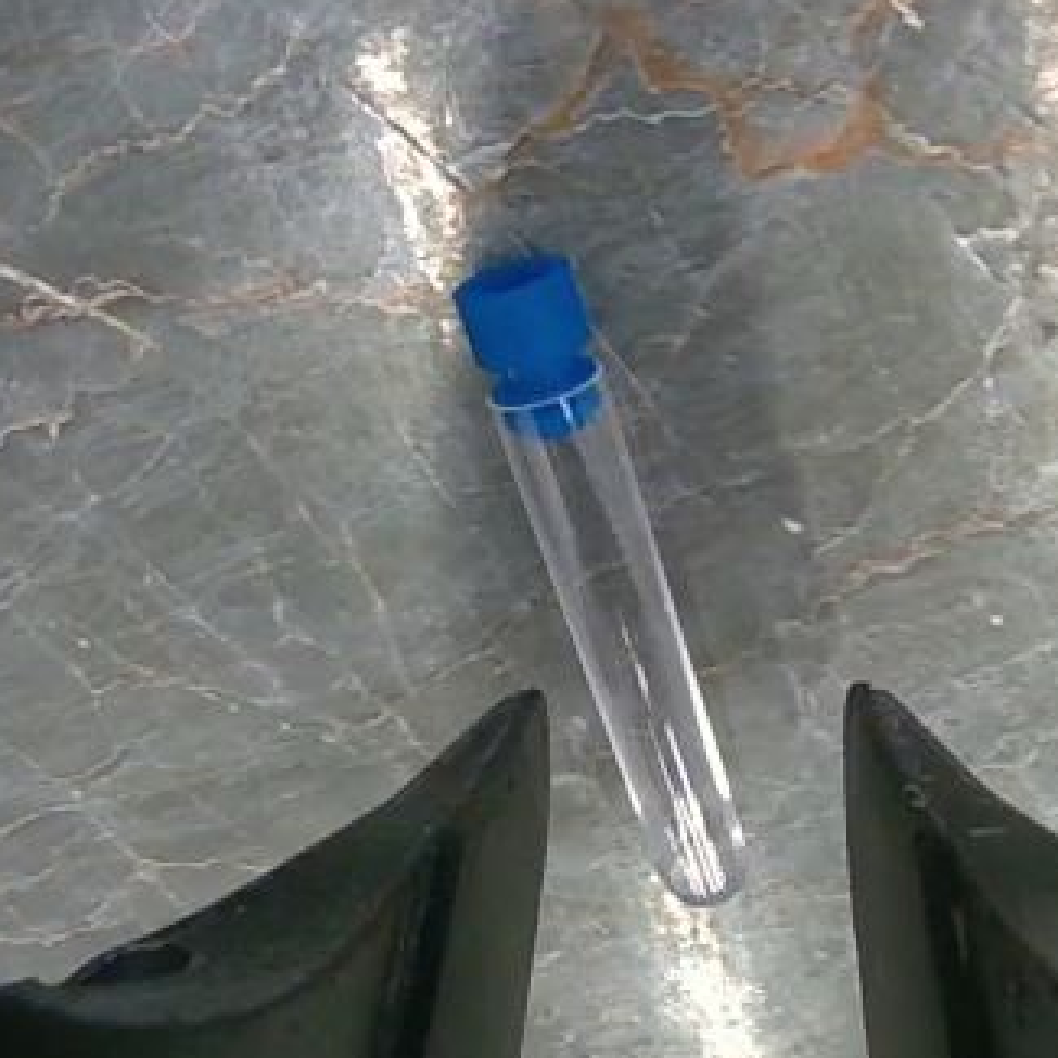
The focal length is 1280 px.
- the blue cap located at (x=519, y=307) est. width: 0.5 inches
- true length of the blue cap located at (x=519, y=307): 0.7 inches
